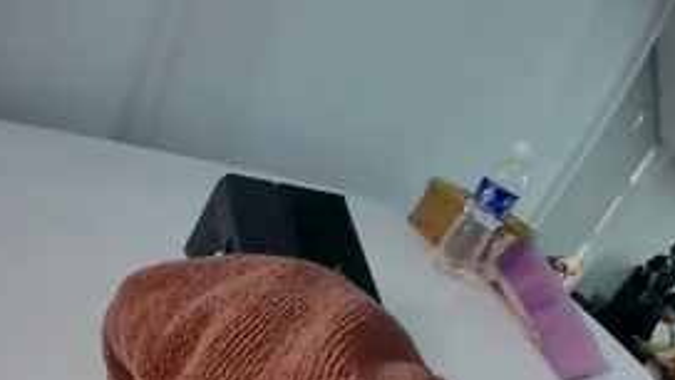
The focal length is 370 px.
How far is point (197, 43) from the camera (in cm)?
50.4
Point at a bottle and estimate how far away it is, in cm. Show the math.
Location: (462, 247)
Opposite edges: (451, 271), (523, 143)
Span in the image = √((523 - 451)² + (271 - 143)²) = 147 px
Real span ≈ 21.9 cm
Distance = focal length × real span / span in the image = 370 × 21.9 / 147 = 55.1 cm
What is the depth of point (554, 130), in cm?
143.6
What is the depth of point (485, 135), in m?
1.120
